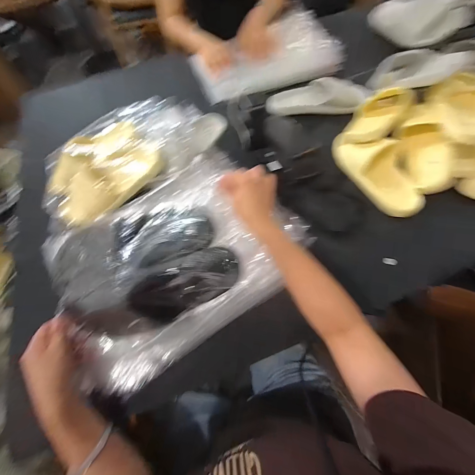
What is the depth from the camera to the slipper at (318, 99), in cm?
64.1
